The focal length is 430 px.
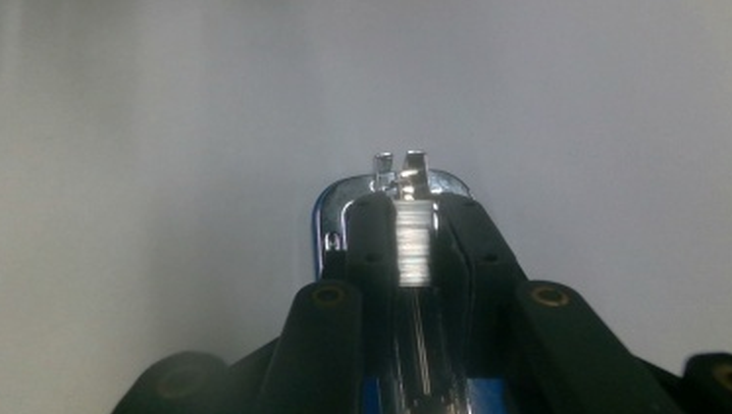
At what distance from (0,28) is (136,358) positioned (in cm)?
15.5

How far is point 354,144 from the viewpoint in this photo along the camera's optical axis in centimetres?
16.6

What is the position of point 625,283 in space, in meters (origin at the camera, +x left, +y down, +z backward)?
(-0.092, 0.027, -0.148)

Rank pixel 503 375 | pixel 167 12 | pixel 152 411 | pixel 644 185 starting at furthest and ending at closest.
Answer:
1. pixel 167 12
2. pixel 644 185
3. pixel 503 375
4. pixel 152 411

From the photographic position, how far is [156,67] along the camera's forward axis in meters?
0.177

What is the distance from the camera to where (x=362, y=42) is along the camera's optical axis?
18.1 centimetres

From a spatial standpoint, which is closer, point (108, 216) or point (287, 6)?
point (108, 216)

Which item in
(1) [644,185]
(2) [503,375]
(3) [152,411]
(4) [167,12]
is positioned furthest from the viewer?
(4) [167,12]

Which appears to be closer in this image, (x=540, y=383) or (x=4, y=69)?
(x=540, y=383)

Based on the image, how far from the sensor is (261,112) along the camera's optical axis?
0.171m

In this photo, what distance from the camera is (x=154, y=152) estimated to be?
0.543 feet

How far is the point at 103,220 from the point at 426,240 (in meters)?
0.126

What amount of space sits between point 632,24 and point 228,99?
0.583 ft

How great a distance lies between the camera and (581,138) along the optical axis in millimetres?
166

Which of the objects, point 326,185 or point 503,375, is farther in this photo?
point 326,185

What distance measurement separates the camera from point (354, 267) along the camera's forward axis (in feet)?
0.253

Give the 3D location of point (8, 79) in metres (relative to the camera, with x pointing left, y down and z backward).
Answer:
(0.146, -0.052, -0.175)

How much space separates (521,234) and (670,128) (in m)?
0.079

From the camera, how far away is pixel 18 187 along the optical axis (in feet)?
0.528

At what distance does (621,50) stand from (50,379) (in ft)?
0.817

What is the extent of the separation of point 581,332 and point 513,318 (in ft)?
0.036

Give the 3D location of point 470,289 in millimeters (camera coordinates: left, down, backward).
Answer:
(-18, 15, -75)

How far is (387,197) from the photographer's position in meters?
0.102
